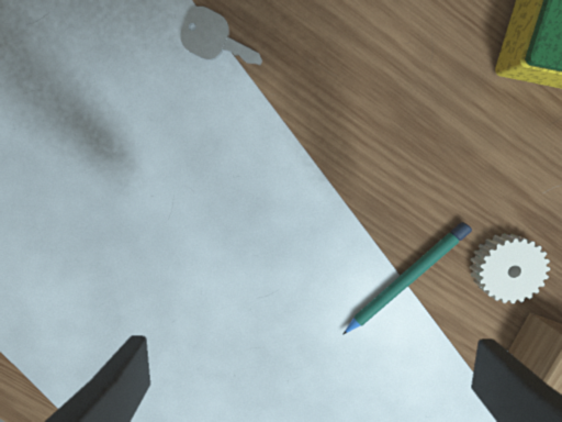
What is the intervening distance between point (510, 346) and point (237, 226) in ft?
0.61

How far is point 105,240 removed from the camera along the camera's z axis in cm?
20.2

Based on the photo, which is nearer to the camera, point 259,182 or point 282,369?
point 259,182

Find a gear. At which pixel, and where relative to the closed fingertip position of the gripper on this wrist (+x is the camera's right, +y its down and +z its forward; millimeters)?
[519,273], offset (127, -14, 81)

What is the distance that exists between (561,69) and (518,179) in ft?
0.20

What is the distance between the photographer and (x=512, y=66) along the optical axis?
0.16 metres

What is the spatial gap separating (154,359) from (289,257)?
11.5cm

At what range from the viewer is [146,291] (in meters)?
0.21

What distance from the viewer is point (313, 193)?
0.631 ft

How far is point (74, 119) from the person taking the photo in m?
0.19

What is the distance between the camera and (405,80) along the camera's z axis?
7.07 inches

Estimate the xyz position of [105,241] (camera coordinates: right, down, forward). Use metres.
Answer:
(-0.108, 0.019, 0.202)

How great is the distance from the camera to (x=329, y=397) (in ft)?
0.71

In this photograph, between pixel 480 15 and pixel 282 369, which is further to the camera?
pixel 282 369

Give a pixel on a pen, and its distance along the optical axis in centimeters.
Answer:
(409,276), 19.2 centimeters

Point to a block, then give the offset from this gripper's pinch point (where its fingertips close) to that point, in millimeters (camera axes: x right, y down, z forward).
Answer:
(540, 348), offset (138, 29, 80)

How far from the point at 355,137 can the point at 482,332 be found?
0.481ft

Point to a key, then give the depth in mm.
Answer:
(212,36), 175 mm

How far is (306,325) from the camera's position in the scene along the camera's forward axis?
20.9cm

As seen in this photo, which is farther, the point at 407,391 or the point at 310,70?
the point at 407,391

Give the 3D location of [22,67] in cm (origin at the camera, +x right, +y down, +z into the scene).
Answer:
(-14.5, -8.1, 18.4)
